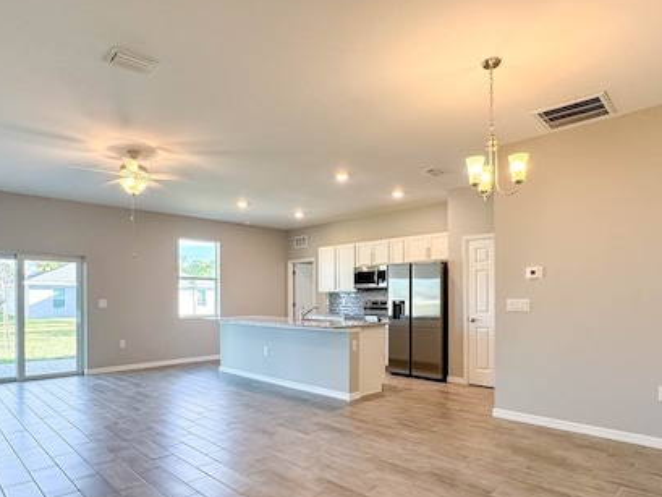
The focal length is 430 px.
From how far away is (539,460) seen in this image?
323cm

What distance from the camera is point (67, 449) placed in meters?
3.26

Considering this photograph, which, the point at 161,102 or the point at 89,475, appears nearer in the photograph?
the point at 89,475

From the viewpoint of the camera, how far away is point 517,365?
4.35 m

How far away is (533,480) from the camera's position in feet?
9.43

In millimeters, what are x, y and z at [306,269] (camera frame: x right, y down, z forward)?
(-582, 524, 9627)

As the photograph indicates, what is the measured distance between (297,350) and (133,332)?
333 centimetres

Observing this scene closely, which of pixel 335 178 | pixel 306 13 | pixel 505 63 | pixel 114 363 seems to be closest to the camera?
pixel 306 13

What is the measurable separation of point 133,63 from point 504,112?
9.45ft

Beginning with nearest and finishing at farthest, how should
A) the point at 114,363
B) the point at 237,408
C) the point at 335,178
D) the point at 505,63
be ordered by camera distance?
the point at 505,63, the point at 237,408, the point at 335,178, the point at 114,363

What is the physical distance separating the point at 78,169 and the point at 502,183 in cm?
481

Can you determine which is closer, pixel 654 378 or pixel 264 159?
pixel 654 378

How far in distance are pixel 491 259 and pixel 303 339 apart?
9.35 feet

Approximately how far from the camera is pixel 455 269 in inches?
259

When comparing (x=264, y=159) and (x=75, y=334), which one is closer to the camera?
(x=264, y=159)

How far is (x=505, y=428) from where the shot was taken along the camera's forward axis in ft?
13.3

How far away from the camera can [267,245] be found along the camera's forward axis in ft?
31.2

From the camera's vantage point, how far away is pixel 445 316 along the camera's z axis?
21.6 ft

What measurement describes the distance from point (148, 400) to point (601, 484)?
14.8ft

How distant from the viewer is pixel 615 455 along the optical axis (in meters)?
3.38

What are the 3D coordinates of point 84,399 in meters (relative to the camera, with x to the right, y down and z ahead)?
(-3.05, 1.86, 4.94)

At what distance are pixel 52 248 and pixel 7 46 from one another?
15.2 feet

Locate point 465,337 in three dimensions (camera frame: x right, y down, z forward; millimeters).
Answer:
(1935, 1341, 6372)
